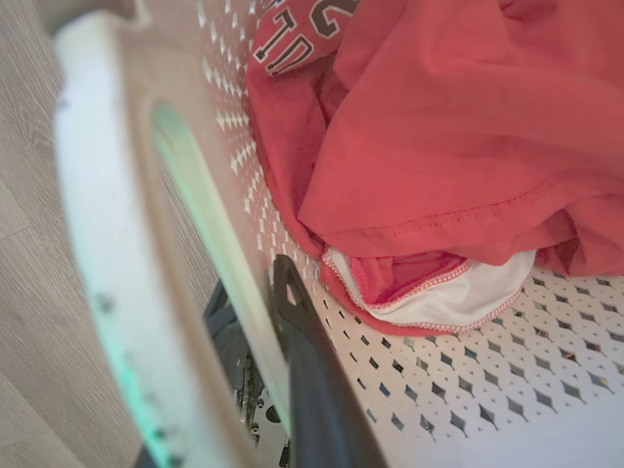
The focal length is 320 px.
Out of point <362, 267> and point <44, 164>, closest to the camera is point <362, 267>.
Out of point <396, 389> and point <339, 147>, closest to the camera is point <339, 147>.
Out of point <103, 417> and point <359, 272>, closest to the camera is point <359, 272>.
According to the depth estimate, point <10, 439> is 45.3 centimetres from the camera.
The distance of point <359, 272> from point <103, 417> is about 54.5 centimetres.
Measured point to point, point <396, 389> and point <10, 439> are 67.1 centimetres apart.
